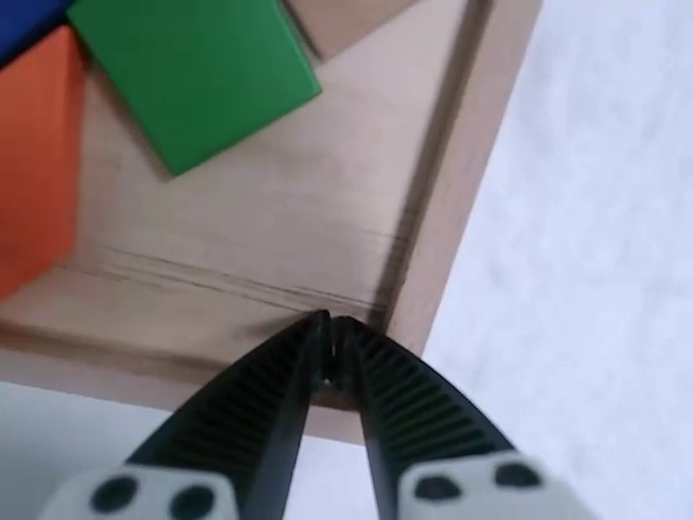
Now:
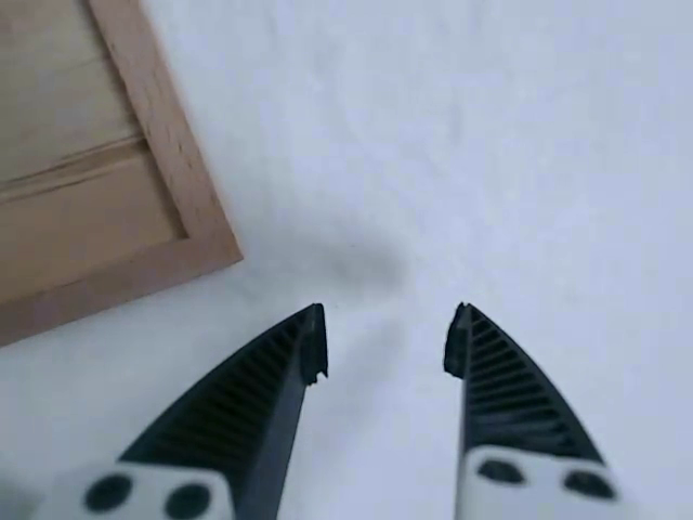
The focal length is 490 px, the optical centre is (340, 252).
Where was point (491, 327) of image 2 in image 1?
on the gripper
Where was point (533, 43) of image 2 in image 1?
out of view
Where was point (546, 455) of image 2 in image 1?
on the gripper
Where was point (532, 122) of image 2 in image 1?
out of view
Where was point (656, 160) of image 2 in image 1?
out of view
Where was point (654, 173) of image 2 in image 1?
out of view
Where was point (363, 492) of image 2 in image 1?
out of view
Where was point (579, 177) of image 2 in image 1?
out of view
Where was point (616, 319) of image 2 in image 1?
out of view
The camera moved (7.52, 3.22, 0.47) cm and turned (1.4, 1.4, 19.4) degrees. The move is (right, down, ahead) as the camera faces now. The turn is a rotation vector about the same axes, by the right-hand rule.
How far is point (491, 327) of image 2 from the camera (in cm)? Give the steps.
In image 1: it moves with the camera, so can't triangulate
Depth ≈ 11.4 cm
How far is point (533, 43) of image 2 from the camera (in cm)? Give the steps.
In image 1: out of view, so can't triangulate
Depth ≈ 13.4 cm
